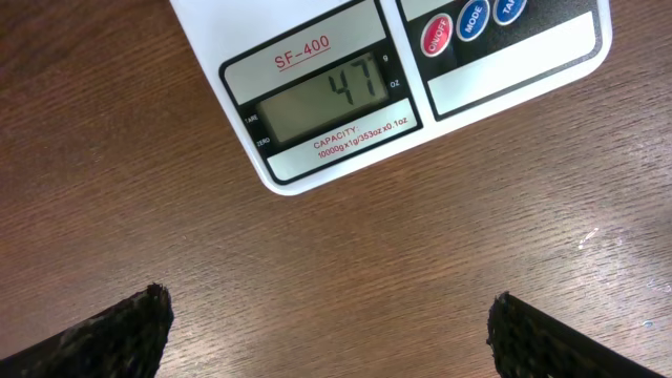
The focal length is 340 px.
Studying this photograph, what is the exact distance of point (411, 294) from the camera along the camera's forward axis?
178 mm

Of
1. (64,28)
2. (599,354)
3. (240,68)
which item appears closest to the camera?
(599,354)

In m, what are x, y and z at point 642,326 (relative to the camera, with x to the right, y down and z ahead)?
(0.159, 0.071, 0.175)

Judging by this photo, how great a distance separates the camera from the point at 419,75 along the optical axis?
0.137 meters

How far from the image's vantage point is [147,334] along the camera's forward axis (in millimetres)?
83

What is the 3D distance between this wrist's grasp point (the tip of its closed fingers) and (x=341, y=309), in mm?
92

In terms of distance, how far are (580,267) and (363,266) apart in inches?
4.29

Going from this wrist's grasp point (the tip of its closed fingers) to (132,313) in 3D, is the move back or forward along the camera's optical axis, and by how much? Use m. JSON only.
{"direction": "back", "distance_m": 0.017}

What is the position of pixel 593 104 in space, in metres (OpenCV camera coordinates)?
(0.116, -0.039, 0.152)

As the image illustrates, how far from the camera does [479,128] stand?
158 millimetres

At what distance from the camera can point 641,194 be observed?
160 mm

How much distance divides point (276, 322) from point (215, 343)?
1.52 inches

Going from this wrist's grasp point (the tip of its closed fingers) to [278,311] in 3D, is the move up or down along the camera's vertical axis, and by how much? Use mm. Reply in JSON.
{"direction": "down", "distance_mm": 32}

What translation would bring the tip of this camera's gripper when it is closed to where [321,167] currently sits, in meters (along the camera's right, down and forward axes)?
(-0.005, -0.044, 0.054)

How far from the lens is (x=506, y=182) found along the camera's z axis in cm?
16.3

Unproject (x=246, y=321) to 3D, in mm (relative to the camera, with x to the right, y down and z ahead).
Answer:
(-50, 73, 187)

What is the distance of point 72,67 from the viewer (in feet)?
0.526

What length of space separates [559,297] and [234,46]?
7.71 inches

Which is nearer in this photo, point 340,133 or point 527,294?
point 340,133

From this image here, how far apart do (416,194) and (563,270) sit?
0.085m

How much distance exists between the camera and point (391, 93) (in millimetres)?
139

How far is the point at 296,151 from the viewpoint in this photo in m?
0.148

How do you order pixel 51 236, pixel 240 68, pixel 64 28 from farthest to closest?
pixel 51 236, pixel 64 28, pixel 240 68

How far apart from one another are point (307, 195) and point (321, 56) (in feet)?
0.217

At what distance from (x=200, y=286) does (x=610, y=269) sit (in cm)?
21.2

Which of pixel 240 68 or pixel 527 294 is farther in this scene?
pixel 527 294

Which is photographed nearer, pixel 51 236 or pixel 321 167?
pixel 321 167
